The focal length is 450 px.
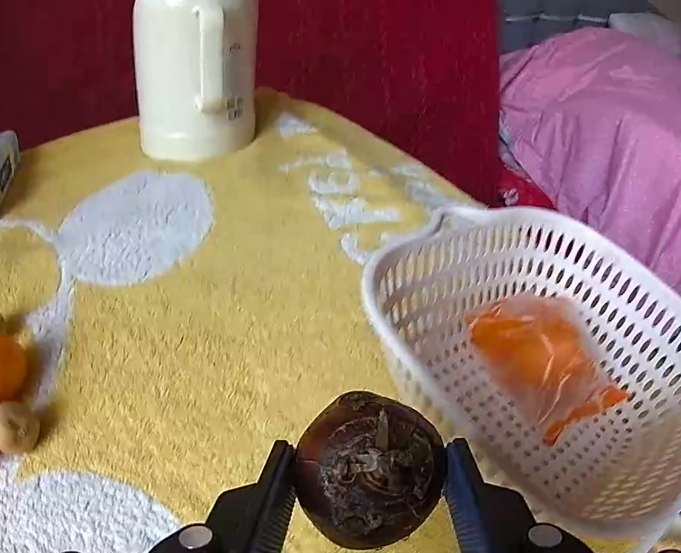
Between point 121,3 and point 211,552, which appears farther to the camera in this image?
point 121,3

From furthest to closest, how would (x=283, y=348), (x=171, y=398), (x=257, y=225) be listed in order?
(x=257, y=225) > (x=283, y=348) > (x=171, y=398)

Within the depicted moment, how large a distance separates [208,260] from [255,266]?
34mm

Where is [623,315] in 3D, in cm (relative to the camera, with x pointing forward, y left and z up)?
(22.2, -16.3, -1.8)

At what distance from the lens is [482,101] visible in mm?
1129

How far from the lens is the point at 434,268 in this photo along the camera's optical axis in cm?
22.0

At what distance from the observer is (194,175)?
38.0 cm

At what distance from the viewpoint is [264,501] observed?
0.280ft

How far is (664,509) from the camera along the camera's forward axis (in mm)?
107

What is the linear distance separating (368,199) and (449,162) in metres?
0.86

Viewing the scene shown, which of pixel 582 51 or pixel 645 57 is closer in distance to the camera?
pixel 645 57

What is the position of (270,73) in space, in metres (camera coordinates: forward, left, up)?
(0.885, 0.154, 0.440)

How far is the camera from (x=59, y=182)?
1.240 feet

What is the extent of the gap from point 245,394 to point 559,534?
0.17m

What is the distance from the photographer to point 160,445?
189mm

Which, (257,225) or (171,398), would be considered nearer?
(171,398)

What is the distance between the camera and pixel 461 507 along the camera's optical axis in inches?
3.53

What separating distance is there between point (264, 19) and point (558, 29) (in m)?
1.17

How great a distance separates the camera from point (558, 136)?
110.1 cm

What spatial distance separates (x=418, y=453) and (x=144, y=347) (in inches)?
7.18

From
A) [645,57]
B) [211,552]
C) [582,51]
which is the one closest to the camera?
[211,552]

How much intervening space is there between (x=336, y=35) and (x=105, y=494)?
985mm

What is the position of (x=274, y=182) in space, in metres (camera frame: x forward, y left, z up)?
(0.377, 0.057, 0.081)
